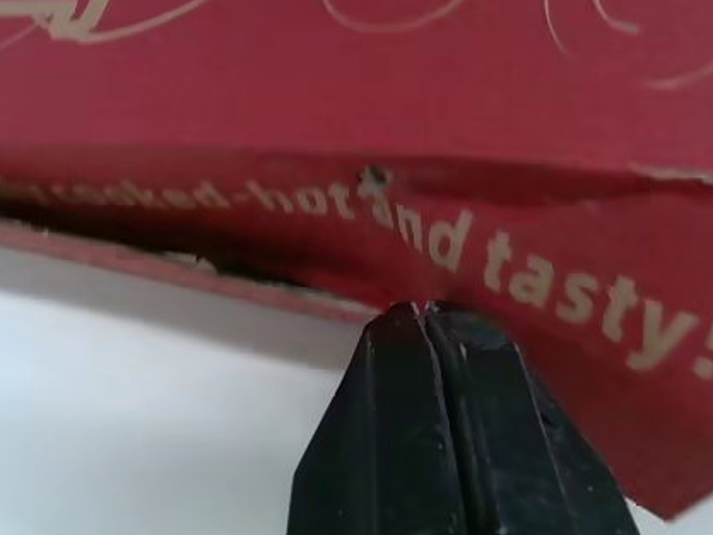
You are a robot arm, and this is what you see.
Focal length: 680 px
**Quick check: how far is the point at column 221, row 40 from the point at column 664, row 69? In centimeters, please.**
6.9 centimeters

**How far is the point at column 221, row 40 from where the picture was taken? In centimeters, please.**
11.2 centimeters

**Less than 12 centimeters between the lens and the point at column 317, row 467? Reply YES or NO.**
YES

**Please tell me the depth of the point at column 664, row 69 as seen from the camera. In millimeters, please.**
85 millimeters

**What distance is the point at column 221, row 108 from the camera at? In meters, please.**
0.104 meters

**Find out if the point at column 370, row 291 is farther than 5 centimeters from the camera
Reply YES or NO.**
YES

